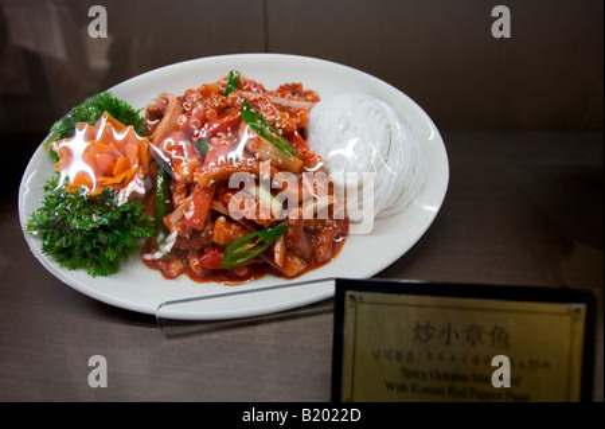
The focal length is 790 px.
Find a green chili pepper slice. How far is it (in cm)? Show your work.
Pixel: (162, 202)
Edges: (160, 241), (163, 168)
Apparent span = sqrt((163 - 160)^2 + (241 - 168)^2) = 73 px
Physical span ≈ 5.2 cm
Distance = focal length * physical span / apparent span = 790 * 5.2 / 73 = 56.3 cm
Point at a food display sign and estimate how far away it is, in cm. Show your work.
Pixel: (461, 344)
Edges: (335, 342), (590, 347)
Apparent span = sqrt((590 - 335)^2 + (347 - 342)^2) = 255 px
Physical span ≈ 13.9 cm
Distance = focal length * physical span / apparent span = 790 * 13.9 / 255 = 43.1 cm
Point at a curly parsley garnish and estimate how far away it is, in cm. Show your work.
Pixel: (89, 229)
Edges: (28, 219), (152, 236)
Apparent span = sqrt((152 - 28)^2 + (236 - 219)^2) = 125 px
Physical span ≈ 8.6 cm
Distance = focal length * physical span / apparent span = 790 * 8.6 / 125 = 54.4 cm
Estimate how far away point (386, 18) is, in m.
0.52
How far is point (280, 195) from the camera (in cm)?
55.1
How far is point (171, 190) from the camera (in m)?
0.57
